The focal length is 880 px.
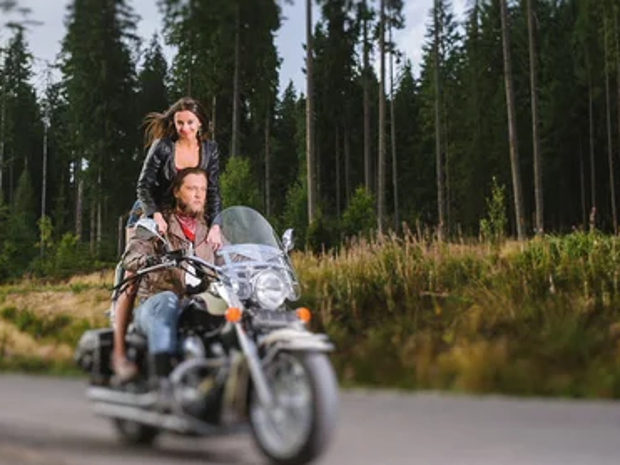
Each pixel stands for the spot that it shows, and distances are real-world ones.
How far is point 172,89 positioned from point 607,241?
5.93 meters

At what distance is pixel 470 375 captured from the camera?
20.8 ft

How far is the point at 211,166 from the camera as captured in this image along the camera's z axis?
5.65 meters

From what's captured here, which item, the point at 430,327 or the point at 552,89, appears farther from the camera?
the point at 552,89

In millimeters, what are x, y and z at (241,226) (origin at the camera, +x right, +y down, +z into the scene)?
(-378, -32, 4837)

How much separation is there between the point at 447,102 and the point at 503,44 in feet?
73.2

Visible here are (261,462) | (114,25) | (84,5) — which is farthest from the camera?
(114,25)

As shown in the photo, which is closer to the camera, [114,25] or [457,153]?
[114,25]

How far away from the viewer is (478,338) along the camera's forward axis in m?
8.77

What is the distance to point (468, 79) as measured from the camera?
3175cm

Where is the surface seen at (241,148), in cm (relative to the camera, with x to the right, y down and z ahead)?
(-154, -190, 1971)

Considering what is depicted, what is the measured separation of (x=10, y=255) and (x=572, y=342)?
22170mm

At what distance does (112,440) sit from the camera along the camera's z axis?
434cm

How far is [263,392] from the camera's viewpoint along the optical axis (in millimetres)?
3596

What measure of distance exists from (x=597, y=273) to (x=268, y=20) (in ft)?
17.9

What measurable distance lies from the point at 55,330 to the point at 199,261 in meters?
8.22

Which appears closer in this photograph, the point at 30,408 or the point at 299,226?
the point at 30,408

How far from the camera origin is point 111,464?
3.59 meters

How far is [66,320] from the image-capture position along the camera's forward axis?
12.2 metres

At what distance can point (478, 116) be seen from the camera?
37.3 meters

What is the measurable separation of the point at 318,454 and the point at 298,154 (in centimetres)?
4075

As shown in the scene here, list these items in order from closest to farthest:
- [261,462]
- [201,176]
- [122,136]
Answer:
[261,462] < [201,176] < [122,136]

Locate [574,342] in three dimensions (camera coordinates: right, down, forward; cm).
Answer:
(209, 86, 718)
